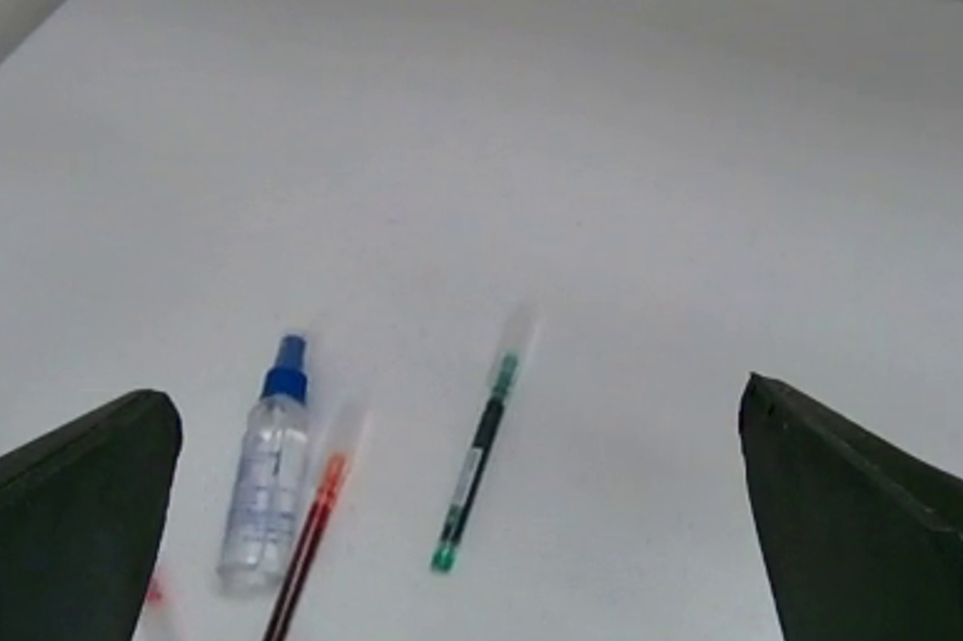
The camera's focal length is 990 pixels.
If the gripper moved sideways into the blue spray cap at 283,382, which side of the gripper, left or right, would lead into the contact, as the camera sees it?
left
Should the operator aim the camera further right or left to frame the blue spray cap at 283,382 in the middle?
left
